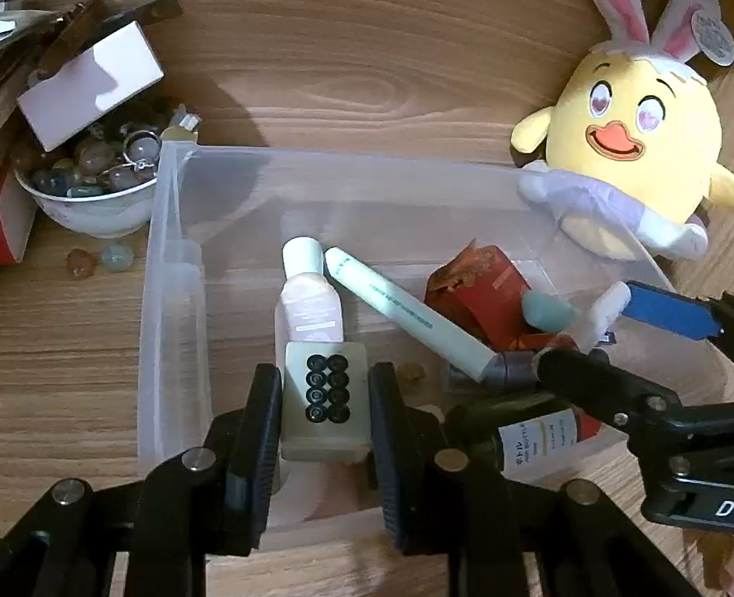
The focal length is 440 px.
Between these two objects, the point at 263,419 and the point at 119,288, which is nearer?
the point at 263,419

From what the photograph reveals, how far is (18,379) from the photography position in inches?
6.06

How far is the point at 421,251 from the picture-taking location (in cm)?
26.7

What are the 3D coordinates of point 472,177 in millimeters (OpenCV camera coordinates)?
(58, -65, 227)

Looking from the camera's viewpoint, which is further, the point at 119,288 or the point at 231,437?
the point at 119,288

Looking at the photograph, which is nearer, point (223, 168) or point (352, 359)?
point (352, 359)

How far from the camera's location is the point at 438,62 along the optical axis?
0.963 feet

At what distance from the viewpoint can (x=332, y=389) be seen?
0.116 metres

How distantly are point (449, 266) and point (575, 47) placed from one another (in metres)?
0.264

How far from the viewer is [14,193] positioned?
0.547 feet

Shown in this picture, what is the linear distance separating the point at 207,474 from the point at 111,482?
111mm

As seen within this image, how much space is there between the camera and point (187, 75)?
23.7 cm

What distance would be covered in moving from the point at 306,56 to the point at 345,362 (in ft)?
0.748

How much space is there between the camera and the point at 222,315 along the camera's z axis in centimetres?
21.1

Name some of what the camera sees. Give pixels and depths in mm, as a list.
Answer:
- wooden desk [42,398]: 154 mm
- pale pink squeeze bottle [309,298]: 206 mm

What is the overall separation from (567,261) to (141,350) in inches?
10.65

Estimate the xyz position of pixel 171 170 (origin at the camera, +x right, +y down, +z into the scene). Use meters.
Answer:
(-0.077, -0.050, 0.156)

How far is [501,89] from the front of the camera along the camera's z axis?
330mm
